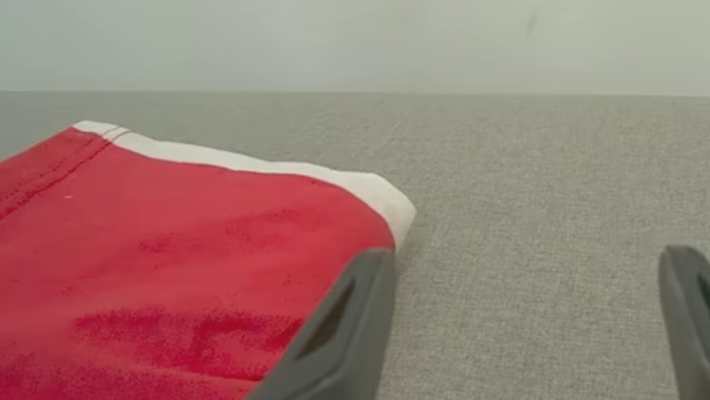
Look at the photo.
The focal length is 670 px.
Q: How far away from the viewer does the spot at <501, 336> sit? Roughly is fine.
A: Estimated at 232mm.
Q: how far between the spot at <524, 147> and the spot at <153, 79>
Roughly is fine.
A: Around 471mm.
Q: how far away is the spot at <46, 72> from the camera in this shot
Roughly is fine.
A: Depth: 766mm.
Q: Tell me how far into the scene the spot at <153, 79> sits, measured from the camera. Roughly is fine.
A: It's about 716mm away.
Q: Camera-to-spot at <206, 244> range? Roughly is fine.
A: The spot at <206, 244> sits about 242mm away.
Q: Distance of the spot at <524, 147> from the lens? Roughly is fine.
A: Roughly 343mm from the viewpoint.
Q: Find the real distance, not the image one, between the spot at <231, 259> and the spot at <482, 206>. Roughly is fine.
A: ~115mm
